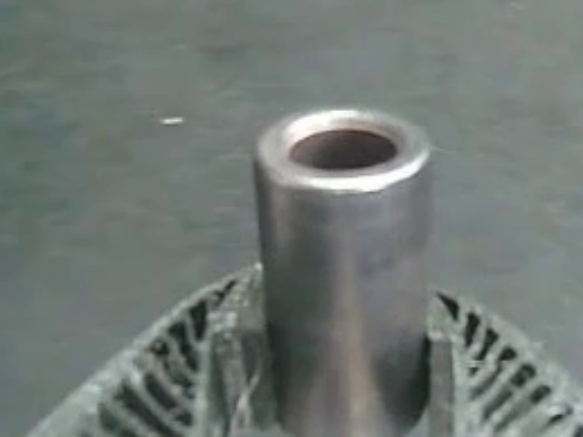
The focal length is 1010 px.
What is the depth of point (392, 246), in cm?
11.3
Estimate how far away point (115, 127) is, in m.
0.220
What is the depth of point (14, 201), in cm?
21.4
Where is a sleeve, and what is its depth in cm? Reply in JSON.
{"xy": [343, 273], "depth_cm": 11.3}
